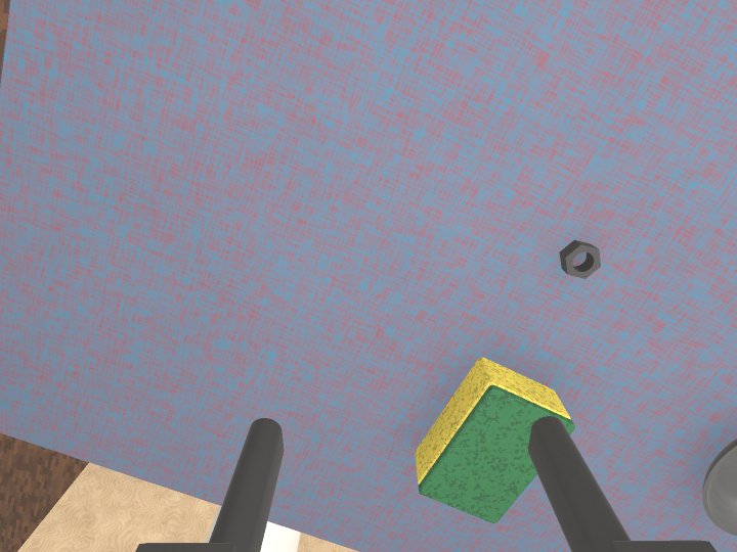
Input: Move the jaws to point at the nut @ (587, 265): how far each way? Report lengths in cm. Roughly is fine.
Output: Approximately 12 cm to the right and 0 cm up.
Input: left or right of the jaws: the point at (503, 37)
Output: Right, judging by the image.
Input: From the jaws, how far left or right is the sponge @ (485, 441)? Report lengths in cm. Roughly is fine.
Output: Approximately 6 cm to the right.
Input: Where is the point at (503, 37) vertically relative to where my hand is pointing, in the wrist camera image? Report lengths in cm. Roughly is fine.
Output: Go 12 cm up.
